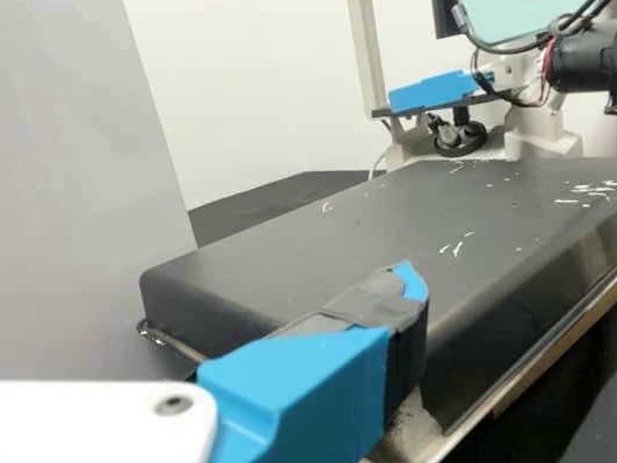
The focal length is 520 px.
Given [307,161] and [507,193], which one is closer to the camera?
[507,193]

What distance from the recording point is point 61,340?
36.1cm

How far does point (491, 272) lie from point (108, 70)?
0.295 m

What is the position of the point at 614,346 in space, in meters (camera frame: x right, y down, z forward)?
(0.204, 0.076, 0.346)

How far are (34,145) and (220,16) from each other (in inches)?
32.32

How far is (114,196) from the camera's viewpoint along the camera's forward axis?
0.384 m

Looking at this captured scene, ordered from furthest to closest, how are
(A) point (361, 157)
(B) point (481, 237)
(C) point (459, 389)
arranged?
1. (A) point (361, 157)
2. (B) point (481, 237)
3. (C) point (459, 389)

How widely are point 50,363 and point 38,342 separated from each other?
0.054 ft

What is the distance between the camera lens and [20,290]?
34.3 cm

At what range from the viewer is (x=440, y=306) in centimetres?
23.8

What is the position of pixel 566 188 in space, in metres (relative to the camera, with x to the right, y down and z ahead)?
(0.180, -0.030, 0.360)

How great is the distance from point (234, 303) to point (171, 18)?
34.26 inches

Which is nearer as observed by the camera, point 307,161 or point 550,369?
point 550,369

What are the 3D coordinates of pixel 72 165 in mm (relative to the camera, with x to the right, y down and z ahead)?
(-159, -44, 362)

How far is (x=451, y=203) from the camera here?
38.0 cm

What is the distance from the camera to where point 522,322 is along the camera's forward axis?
25.5cm

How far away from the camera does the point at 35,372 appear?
350mm

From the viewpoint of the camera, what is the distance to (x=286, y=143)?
120.8 centimetres

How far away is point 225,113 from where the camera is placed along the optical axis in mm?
1103

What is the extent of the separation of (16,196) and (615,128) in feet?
2.268

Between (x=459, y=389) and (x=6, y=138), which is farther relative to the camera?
(x=6, y=138)

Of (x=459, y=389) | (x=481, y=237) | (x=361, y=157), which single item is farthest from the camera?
(x=361, y=157)

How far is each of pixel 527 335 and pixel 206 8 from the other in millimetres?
989
